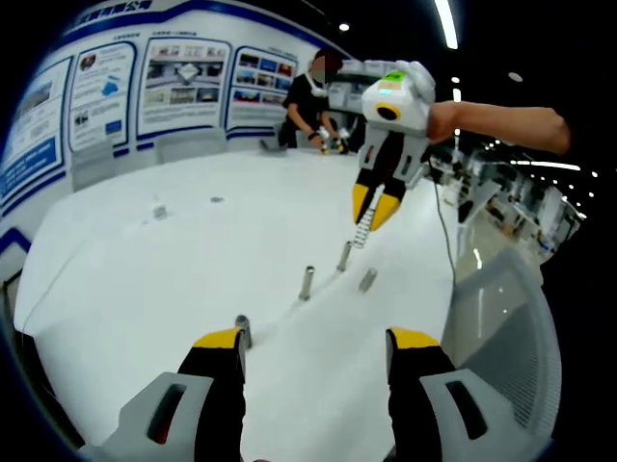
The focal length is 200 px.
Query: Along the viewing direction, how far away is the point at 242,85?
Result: approximately 1765 millimetres
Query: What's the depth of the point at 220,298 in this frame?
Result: approximately 261 millimetres
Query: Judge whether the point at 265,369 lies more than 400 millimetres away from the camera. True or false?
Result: false
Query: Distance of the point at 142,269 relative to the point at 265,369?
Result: approximately 264 millimetres
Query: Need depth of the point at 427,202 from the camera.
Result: approximately 882 millimetres
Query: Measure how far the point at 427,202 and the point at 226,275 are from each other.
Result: approximately 942 millimetres
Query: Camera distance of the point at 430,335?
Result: approximately 255 millimetres
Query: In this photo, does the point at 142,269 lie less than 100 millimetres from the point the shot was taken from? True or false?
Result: false
